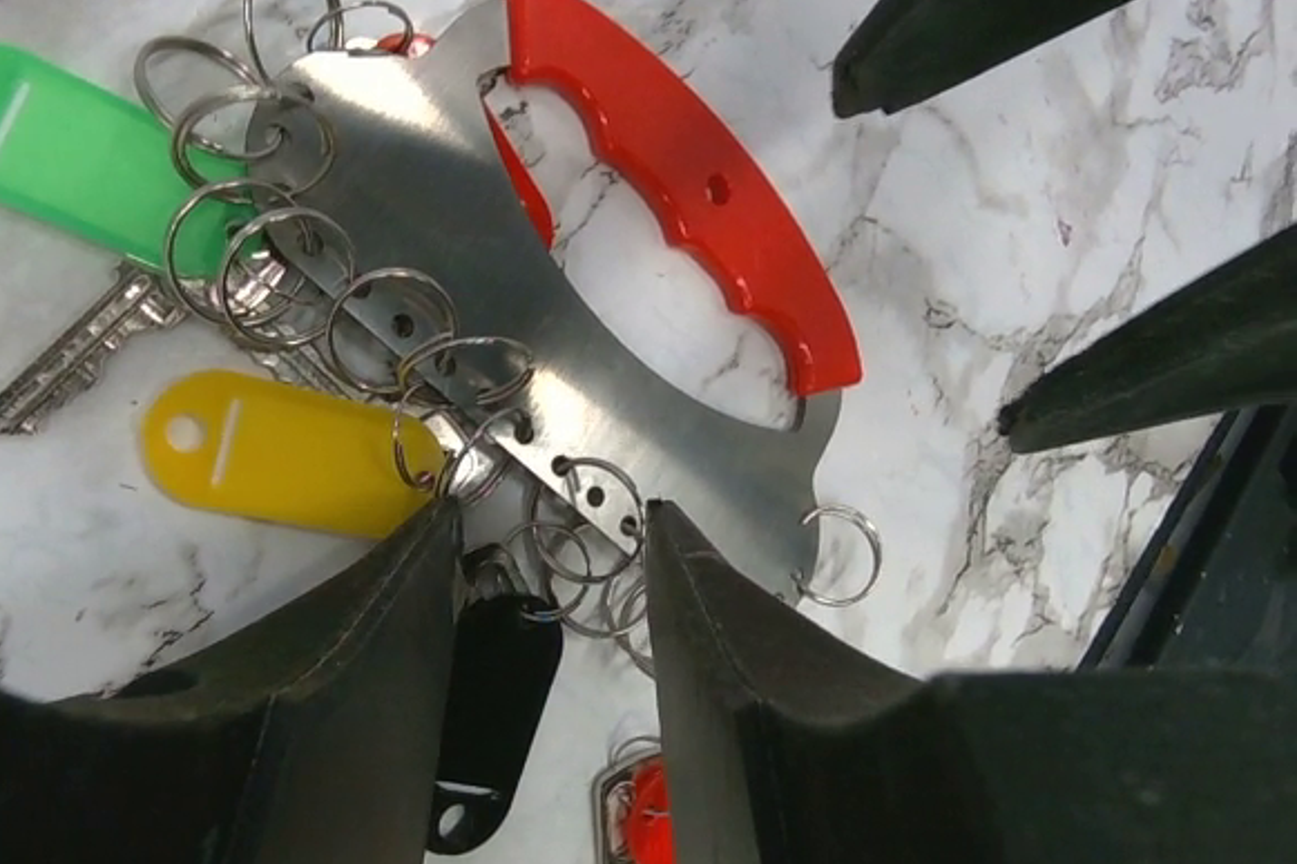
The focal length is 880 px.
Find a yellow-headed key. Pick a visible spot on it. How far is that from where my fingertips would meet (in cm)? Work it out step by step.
Where the fingertips would meet: at (551, 520), depth ≈ 14.9 cm
Yellow-headed key: at (242, 445), depth ≈ 14.1 cm
Forward = object depth - fingertip depth = 14.1 - 14.9 = -0.8 cm
Right of the fingertips ≈ -4.9 cm
Down from the fingertips ≈ -1.3 cm
Distance = √(forward² + right² + down²) = √((-0.8)² + (-4.9)² + (-1.3)²) = 5.1 cm
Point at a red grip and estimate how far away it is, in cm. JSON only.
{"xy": [713, 199], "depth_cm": 19.2}
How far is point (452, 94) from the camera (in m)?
0.16
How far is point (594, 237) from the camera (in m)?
0.18
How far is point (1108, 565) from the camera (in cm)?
28.0
